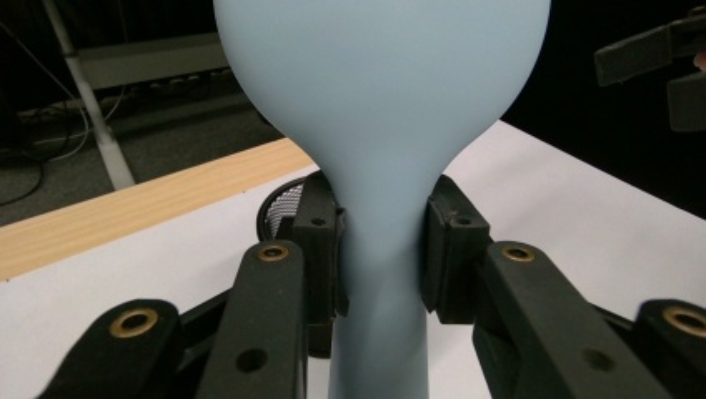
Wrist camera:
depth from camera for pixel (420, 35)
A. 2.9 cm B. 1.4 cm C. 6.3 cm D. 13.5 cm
C. 6.3 cm
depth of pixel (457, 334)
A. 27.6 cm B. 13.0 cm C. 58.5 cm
A. 27.6 cm
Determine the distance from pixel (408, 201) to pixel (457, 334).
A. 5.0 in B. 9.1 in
B. 9.1 in
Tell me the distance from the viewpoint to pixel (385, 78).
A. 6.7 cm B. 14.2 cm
A. 6.7 cm
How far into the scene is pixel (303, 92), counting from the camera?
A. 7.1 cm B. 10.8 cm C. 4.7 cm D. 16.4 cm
A. 7.1 cm
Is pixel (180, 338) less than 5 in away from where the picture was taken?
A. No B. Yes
B. Yes
